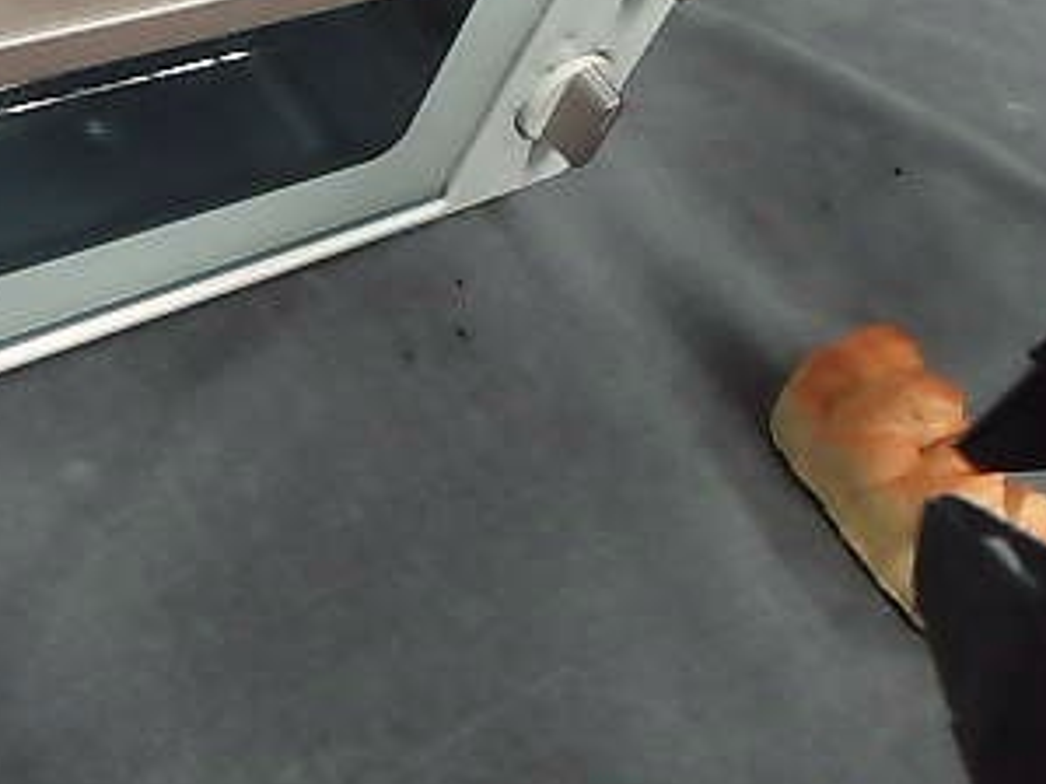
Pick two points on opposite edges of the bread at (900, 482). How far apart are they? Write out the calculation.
Real size ≈ 5.5 cm
Endpoints: (836, 533), (968, 430)
Apparent size = √((968 - 836)² + (533 - 430)²) = 167 px
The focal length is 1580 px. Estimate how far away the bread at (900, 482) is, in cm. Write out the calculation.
Depth = focal length × real size / apparent size = 1580 × 5.5 / 167 = 52.0 cm
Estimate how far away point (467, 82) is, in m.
0.468
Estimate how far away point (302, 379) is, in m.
0.502
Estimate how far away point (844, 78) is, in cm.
70.5
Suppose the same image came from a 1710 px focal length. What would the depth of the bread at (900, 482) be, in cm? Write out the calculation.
Depth = focal length × real size / apparent size = 1710 × 5.5 / 167 = 56.3 cm
